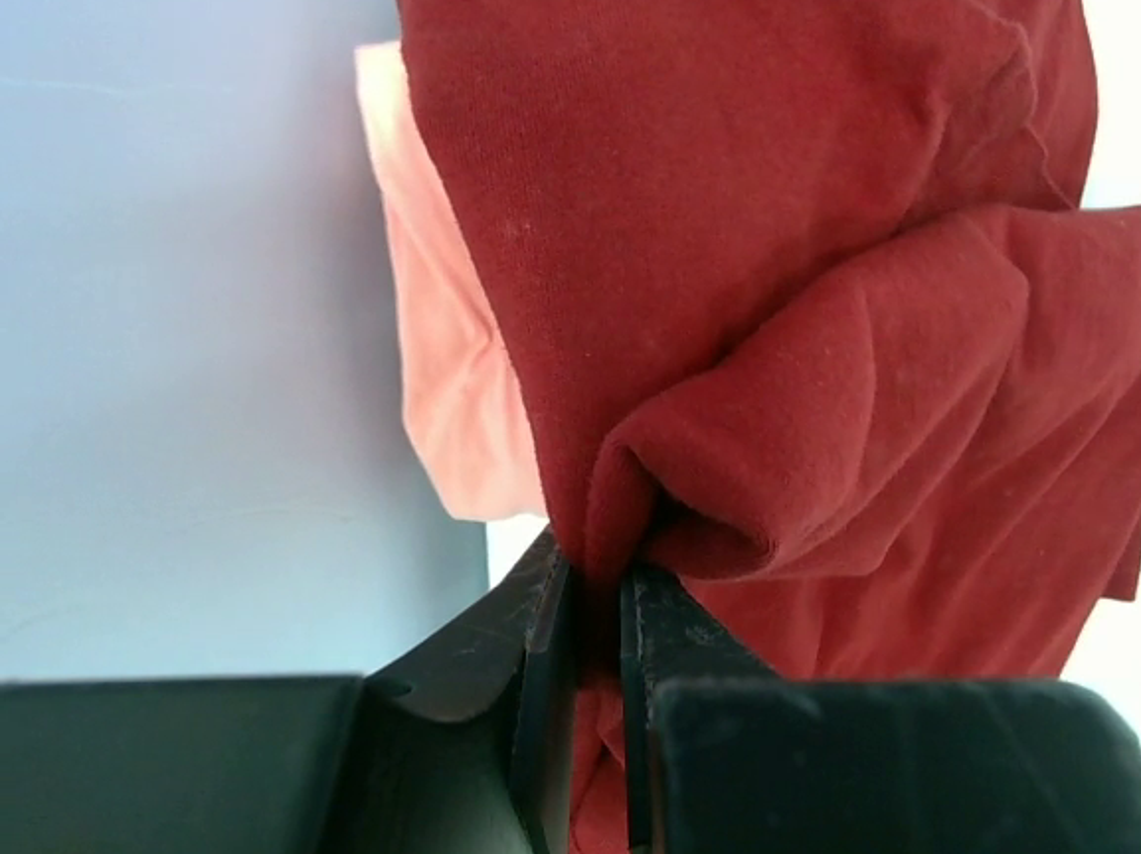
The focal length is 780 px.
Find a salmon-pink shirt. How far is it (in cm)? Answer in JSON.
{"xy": [445, 350], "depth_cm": 31.9}
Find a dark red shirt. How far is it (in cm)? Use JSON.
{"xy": [829, 350], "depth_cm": 13.1}
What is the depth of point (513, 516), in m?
0.343
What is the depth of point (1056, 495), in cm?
25.0
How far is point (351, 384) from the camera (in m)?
0.335
